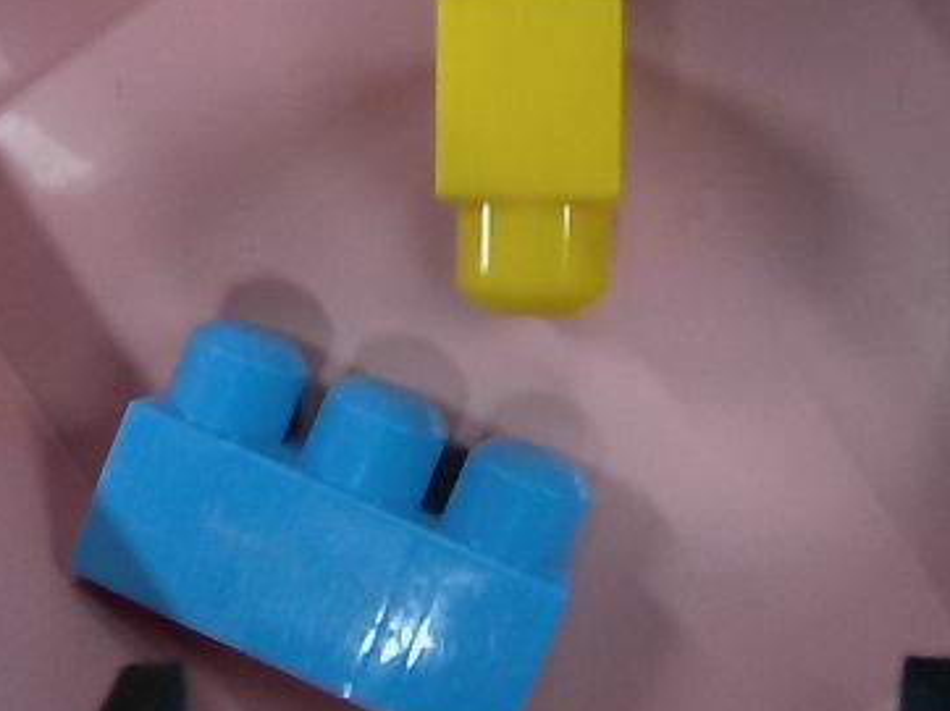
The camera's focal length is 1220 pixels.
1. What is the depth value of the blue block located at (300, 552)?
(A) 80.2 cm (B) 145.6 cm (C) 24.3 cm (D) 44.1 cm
C
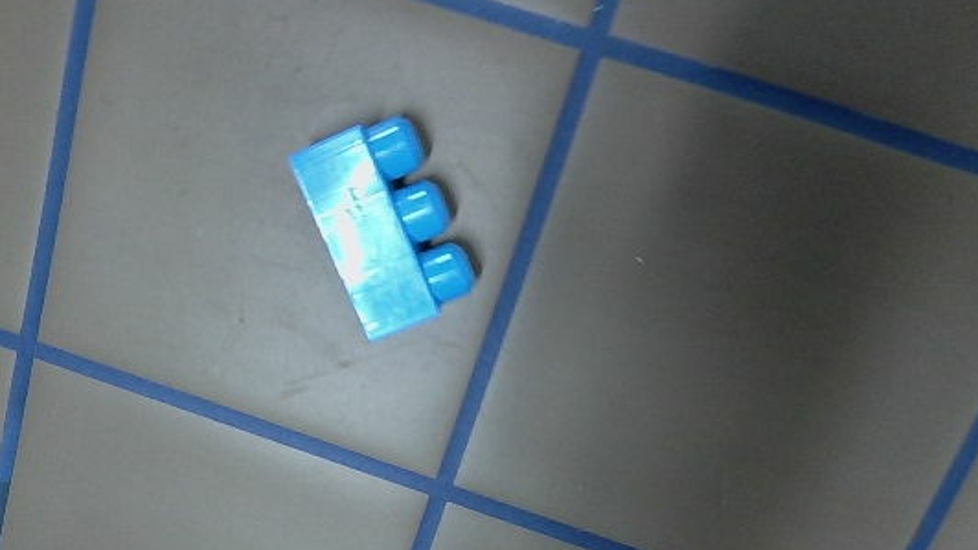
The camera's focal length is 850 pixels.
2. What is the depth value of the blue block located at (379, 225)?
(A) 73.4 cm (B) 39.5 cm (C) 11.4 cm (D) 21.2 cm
B
